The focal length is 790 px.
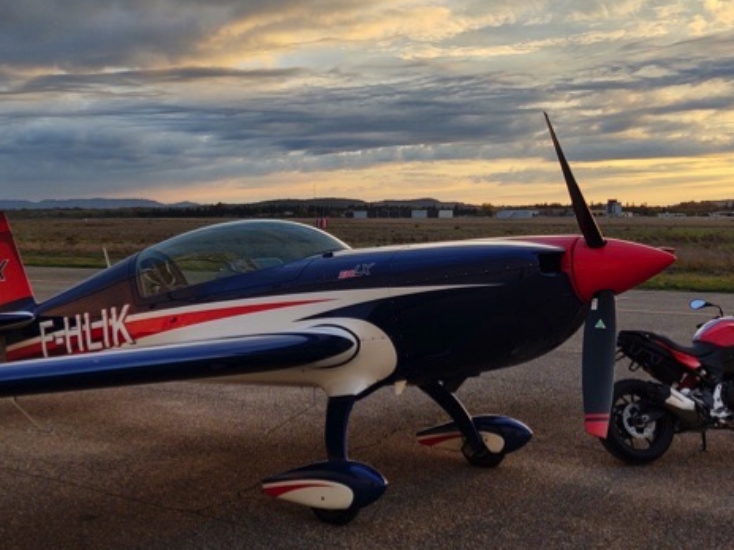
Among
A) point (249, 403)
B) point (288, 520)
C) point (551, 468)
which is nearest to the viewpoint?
point (288, 520)

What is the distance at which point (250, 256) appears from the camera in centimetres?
653

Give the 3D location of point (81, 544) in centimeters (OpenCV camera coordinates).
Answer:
(-177, 167, 491)

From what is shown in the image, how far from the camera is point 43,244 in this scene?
51382 millimetres

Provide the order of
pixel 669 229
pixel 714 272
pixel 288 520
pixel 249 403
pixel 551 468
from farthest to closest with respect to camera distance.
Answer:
pixel 669 229
pixel 714 272
pixel 249 403
pixel 551 468
pixel 288 520

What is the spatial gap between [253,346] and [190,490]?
132cm

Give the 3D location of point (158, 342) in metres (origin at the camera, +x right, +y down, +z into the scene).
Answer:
(-1.77, 0.57, 6.65)

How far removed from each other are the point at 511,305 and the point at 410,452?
1.92 m

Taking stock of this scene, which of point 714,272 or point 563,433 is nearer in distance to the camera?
point 563,433

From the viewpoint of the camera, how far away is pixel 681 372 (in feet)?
21.8

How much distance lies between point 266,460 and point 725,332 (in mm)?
3982

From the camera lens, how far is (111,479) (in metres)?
6.19

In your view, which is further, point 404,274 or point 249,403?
point 249,403

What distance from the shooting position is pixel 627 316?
15299 millimetres

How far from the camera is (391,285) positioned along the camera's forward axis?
598 centimetres

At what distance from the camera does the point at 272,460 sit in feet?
22.0

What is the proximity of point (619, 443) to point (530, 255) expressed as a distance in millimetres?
1763

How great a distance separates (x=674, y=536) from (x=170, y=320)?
161 inches

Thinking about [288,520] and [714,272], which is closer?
[288,520]

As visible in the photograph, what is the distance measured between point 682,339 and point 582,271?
25.6 feet

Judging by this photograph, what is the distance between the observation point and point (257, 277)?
640 cm

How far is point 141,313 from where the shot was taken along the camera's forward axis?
6.81 m

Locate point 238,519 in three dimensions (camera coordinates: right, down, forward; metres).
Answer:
(-0.87, 1.64, 5.37)
